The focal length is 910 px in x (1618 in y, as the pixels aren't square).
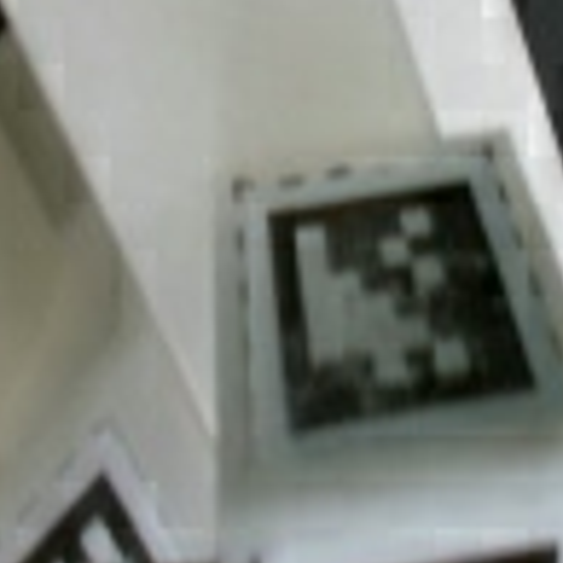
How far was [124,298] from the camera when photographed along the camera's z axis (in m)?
0.099

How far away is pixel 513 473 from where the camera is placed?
65 mm

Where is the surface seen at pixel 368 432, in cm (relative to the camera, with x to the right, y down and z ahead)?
(0.6, 0.6, 6.6)

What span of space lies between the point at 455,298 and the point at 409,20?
0.313ft

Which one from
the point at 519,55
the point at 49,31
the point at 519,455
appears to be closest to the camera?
the point at 519,455

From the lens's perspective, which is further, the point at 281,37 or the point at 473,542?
the point at 281,37

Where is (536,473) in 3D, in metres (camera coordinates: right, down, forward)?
(0.018, 0.008, 0.065)

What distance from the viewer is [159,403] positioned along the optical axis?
10.2 cm

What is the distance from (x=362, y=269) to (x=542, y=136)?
109 mm

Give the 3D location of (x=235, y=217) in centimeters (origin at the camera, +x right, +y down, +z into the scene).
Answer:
(-0.4, -0.3, 8.7)

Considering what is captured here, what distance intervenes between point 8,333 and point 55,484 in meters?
0.079

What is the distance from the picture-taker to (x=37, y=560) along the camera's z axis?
10.5 centimetres

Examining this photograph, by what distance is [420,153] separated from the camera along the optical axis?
0.302 feet

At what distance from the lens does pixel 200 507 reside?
0.347 ft

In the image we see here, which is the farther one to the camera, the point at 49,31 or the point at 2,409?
the point at 2,409

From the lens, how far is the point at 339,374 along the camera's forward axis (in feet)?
0.229

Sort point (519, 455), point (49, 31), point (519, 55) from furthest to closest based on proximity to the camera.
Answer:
1. point (519, 55)
2. point (49, 31)
3. point (519, 455)

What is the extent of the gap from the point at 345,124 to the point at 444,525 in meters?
0.034

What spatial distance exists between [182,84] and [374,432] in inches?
1.33

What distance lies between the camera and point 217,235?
8.3cm

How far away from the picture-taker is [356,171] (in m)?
0.093
